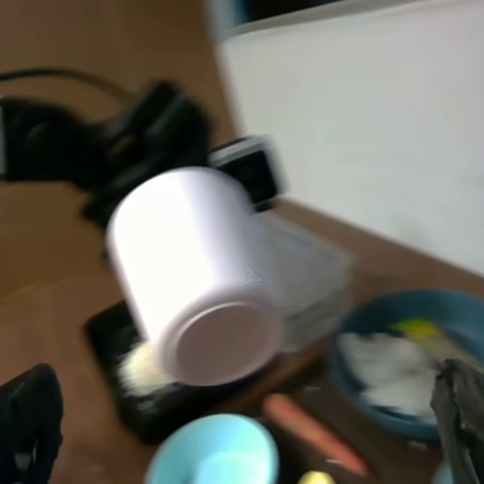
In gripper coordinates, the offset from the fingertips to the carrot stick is 4.6 cm right, 28.7 cm down and 27.4 cm forward.
